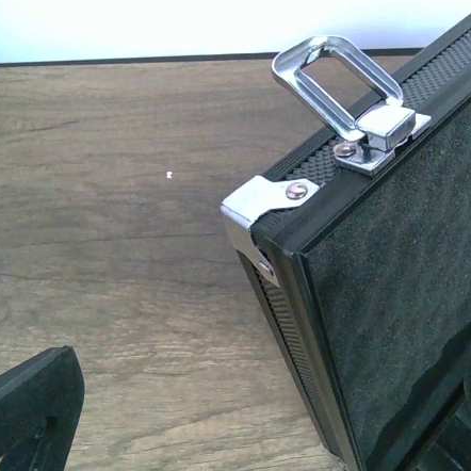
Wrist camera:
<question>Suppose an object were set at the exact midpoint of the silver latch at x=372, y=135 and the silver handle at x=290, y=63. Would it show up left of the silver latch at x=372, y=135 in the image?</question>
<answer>yes</answer>
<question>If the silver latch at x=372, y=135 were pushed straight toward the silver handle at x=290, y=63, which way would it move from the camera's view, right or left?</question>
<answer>left</answer>
